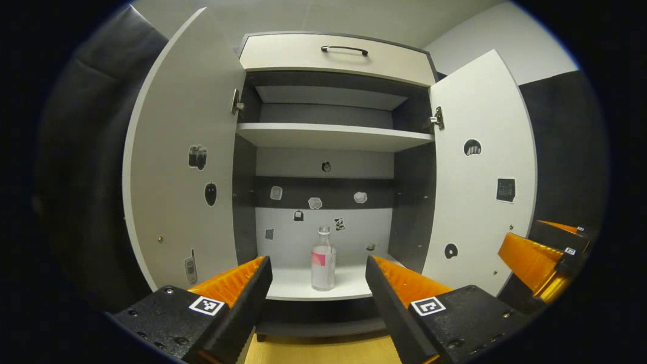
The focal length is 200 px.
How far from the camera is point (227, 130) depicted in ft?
1.051

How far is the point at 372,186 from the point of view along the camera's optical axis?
63.4 centimetres

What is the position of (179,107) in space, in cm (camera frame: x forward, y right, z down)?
(16.3, -16.8, -9.6)

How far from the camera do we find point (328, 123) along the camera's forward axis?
0.618 meters

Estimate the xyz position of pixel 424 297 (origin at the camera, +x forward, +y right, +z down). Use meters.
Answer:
(0.080, 0.057, 0.074)

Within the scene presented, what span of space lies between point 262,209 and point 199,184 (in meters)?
0.390

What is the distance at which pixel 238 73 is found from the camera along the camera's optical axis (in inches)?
12.56

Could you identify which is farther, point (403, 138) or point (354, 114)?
point (354, 114)

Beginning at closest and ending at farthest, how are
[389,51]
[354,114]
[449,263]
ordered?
[449,263]
[389,51]
[354,114]

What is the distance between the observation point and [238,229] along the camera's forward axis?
43.8 centimetres

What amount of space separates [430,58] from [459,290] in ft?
2.021

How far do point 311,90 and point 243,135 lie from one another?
0.240 meters

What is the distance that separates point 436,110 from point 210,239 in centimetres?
55.7

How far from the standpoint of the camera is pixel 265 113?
1.982 ft

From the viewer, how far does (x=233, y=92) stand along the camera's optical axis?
1.047 feet

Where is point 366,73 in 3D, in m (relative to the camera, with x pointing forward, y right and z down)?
(0.379, 0.102, -0.287)

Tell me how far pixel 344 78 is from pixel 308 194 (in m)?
0.405

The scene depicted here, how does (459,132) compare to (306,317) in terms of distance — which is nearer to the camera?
(459,132)

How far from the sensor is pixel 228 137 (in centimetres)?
33.0

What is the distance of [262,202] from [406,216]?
0.458 metres

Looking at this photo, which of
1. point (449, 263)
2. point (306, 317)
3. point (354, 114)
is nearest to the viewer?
point (449, 263)

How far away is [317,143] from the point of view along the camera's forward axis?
0.524 meters

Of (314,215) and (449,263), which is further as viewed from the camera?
(314,215)
